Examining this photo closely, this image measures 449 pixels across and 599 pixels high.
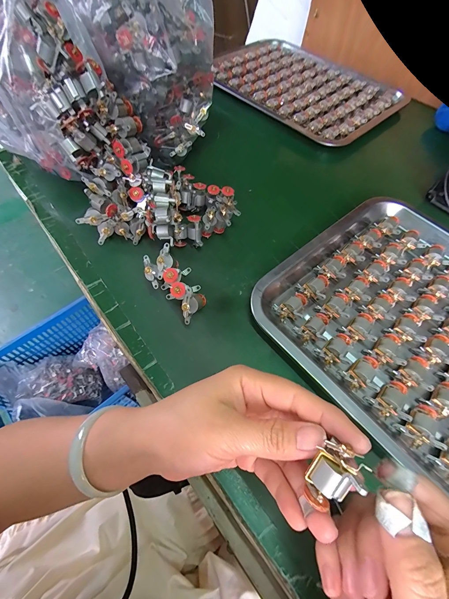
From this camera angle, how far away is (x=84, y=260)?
30.5 cm

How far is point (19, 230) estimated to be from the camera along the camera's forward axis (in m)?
1.326

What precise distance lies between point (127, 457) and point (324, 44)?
0.823 metres

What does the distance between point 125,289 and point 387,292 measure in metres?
0.273

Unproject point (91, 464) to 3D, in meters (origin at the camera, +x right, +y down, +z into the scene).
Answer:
(-0.088, 0.110, 0.182)

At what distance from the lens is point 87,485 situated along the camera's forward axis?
0.186 metres

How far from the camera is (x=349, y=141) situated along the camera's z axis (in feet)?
1.382

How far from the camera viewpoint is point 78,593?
0.267 m

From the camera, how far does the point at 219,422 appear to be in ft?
0.494

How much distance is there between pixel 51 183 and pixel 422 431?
51.8 centimetres

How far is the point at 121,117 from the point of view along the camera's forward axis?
0.888 ft

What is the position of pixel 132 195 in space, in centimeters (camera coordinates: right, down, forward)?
(-10.3, -11.7, 30.7)

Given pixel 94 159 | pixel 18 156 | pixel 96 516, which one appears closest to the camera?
pixel 94 159

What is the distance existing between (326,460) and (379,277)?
219 millimetres

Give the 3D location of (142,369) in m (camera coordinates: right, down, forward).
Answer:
(-0.073, 0.063, 0.246)

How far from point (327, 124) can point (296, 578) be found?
0.553m

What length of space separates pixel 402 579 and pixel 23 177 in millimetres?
522

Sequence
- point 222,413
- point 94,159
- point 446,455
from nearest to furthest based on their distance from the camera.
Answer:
point 222,413 → point 446,455 → point 94,159

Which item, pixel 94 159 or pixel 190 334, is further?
pixel 94 159

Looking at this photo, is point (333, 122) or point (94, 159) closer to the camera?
point (94, 159)

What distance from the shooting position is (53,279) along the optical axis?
1248 mm

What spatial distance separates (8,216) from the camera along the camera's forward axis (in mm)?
1356

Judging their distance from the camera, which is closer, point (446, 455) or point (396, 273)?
point (446, 455)
